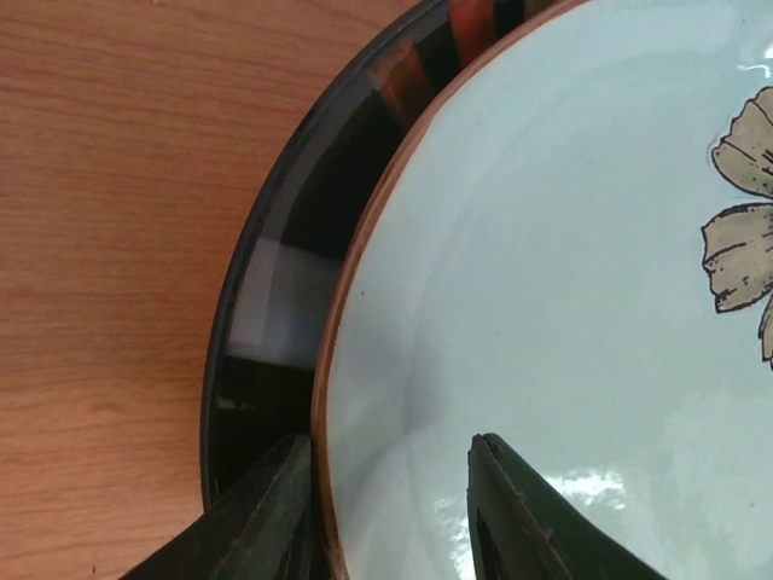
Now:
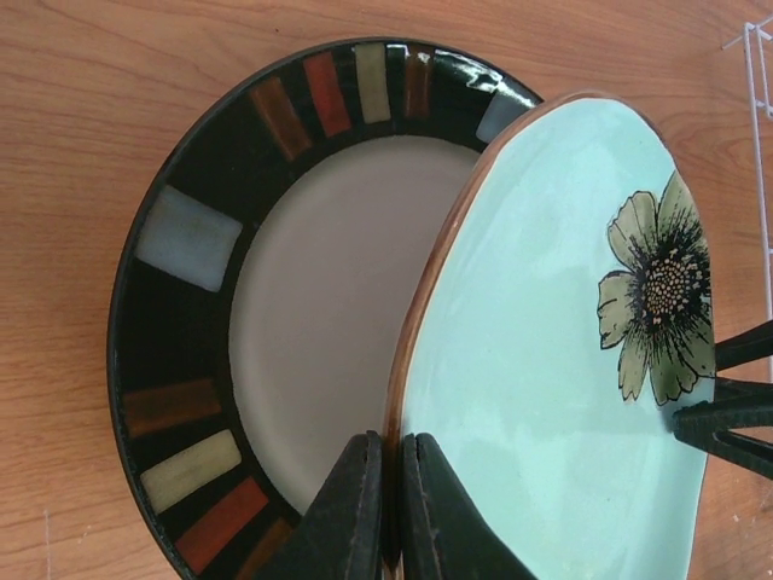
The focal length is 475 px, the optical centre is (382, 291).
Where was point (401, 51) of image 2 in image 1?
out of view
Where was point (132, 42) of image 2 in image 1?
out of view
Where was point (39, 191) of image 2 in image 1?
[217, 157]
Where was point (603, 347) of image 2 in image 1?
moved
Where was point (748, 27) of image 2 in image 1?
out of view
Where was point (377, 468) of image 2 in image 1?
on the gripper
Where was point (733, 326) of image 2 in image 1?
out of view
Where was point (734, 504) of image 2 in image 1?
out of view
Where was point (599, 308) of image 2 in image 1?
moved
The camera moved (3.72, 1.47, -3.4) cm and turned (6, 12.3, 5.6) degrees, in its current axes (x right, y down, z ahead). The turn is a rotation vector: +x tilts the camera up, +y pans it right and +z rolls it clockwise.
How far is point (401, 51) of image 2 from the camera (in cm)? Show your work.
Match in image 1: out of view, so can't triangulate
Depth ≈ 19.0 cm
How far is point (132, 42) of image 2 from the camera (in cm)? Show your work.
Match in image 1: out of view, so can't triangulate
Depth ≈ 16.6 cm
